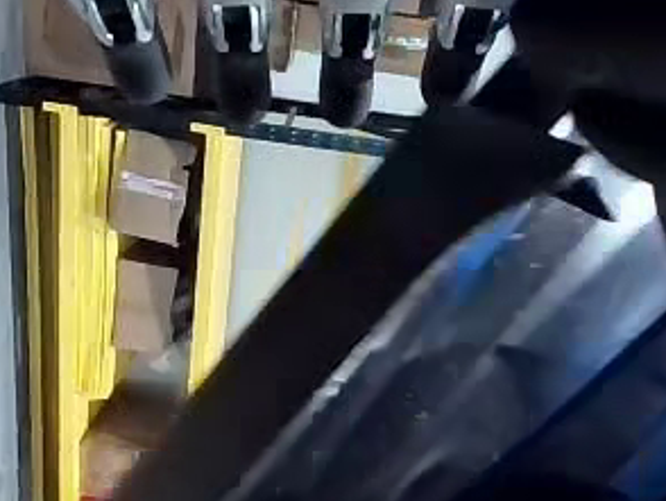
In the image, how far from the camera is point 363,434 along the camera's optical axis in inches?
8.39

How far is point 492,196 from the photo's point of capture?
4.79 inches

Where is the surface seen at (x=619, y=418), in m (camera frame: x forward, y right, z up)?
(0.226, 0.089, -0.053)

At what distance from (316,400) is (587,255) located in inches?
4.07

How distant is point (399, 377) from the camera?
0.676ft

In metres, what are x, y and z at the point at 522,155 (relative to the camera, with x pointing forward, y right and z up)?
(0.123, 0.032, 0.016)

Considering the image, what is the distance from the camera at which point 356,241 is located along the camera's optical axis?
0.135 metres

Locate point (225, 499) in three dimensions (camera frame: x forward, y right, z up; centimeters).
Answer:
(13.3, -2.1, -4.8)

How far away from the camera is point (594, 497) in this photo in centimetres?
23.1

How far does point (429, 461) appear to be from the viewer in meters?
0.227

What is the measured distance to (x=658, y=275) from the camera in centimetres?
20.6

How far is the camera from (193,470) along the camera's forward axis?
14.1cm

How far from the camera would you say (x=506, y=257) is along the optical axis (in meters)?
0.192
